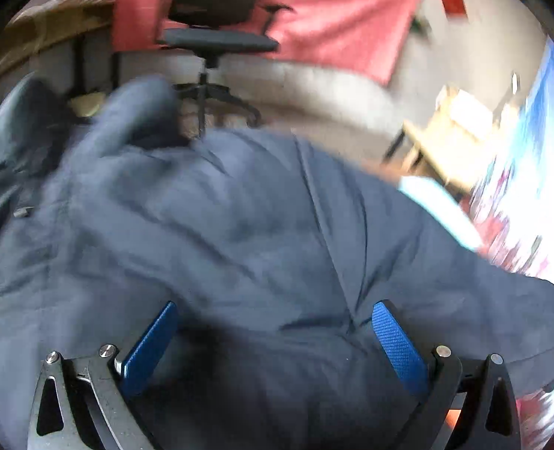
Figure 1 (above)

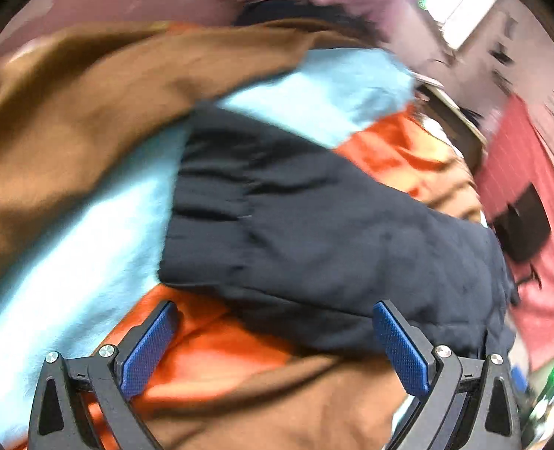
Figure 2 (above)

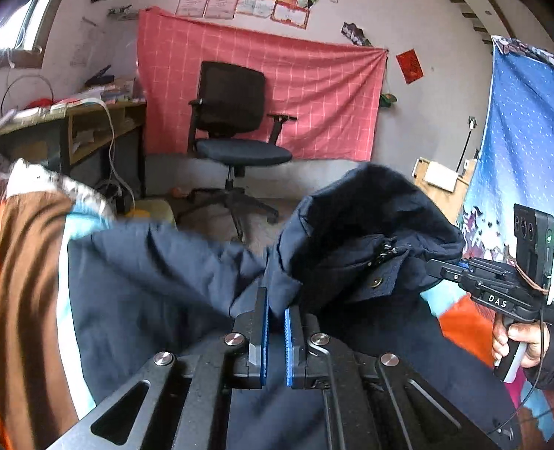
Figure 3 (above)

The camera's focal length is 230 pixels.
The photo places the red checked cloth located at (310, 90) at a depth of 1.42 m.
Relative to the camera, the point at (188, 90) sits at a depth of 1.14 m.
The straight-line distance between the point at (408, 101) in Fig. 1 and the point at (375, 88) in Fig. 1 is 0.34 m.
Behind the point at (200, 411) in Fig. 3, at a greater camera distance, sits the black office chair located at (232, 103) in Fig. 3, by 1.14 m.
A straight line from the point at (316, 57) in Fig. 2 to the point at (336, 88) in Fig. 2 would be 0.06 m long.
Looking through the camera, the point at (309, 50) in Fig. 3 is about 1.25 m away.
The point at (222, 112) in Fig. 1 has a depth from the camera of 1.14 m.
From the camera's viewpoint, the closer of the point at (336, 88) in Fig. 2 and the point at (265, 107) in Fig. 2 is the point at (265, 107) in Fig. 2.
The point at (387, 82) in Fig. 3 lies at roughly 1.54 m from the camera.
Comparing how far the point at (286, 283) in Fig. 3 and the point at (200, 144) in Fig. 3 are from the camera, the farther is the point at (200, 144) in Fig. 3.
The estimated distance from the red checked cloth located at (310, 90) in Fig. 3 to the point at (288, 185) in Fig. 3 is 0.77 m.
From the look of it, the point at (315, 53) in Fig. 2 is 0.27 m from the camera.
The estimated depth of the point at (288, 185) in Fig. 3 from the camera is 1.80 m.
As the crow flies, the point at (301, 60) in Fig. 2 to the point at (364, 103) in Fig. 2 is 0.13 m.
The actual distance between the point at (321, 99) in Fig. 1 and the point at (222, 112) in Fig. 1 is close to 0.71 m.
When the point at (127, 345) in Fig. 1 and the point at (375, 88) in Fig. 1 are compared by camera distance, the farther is the point at (375, 88) in Fig. 1.
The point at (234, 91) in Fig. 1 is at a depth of 1.26 m.
